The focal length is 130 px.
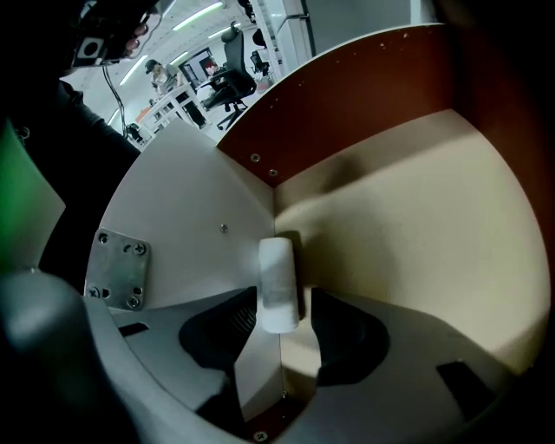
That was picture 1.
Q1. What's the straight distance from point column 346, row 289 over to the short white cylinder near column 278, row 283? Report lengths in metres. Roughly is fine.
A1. Roughly 0.06 meters

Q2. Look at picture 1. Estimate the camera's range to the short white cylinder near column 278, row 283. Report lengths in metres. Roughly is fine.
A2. Roughly 0.11 meters

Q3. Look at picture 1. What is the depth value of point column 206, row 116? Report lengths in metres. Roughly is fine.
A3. Roughly 1.74 meters

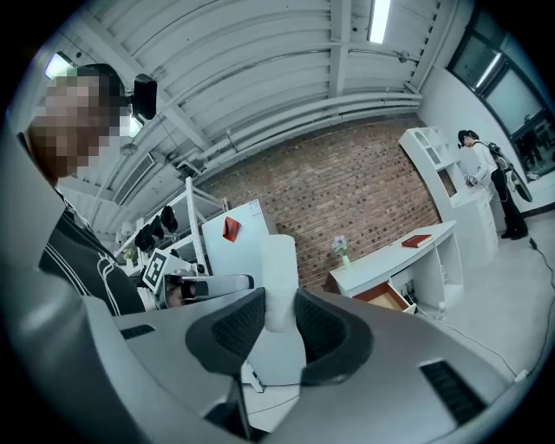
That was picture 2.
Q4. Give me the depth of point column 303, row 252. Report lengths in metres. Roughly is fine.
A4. Roughly 1.47 meters

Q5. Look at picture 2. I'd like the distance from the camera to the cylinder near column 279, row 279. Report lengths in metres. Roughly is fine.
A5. Roughly 0.11 meters

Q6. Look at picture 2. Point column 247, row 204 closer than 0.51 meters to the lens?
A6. No

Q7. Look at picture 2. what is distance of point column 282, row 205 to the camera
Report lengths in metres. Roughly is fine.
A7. Roughly 1.62 meters

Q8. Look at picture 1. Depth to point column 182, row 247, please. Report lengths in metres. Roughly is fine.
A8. Roughly 0.08 meters

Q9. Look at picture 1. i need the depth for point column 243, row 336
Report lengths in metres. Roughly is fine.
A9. Roughly 0.08 meters

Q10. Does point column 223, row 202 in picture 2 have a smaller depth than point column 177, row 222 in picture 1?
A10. No

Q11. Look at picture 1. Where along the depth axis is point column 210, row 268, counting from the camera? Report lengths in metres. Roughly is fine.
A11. Roughly 0.09 meters

